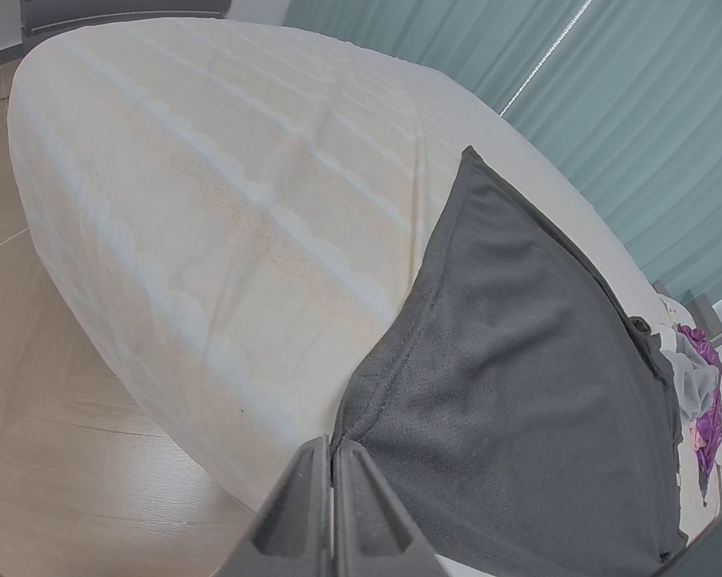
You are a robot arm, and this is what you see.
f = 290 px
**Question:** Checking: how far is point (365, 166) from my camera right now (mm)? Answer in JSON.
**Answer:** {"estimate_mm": 224}

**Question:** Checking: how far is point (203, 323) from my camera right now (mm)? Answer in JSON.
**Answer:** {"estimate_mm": 111}

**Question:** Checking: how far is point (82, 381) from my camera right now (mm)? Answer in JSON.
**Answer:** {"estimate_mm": 337}

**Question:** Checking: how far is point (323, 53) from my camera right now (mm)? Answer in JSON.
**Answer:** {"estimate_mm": 408}

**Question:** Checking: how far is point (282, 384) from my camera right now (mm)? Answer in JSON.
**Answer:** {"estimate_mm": 112}

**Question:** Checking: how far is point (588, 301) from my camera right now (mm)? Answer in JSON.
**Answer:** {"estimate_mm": 285}

